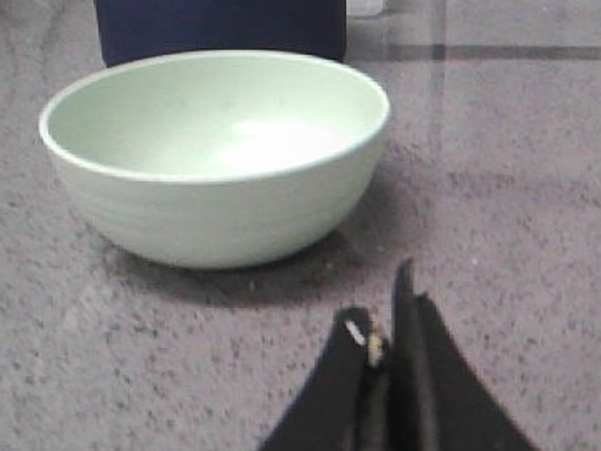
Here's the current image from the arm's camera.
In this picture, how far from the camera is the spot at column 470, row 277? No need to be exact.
0.32 m
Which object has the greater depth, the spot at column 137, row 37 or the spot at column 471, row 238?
The spot at column 137, row 37
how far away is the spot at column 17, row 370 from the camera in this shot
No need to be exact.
0.28 m
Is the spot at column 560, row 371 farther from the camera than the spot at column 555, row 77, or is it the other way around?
The spot at column 555, row 77
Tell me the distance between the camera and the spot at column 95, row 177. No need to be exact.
0.28 m
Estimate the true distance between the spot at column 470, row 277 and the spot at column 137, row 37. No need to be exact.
0.26 m
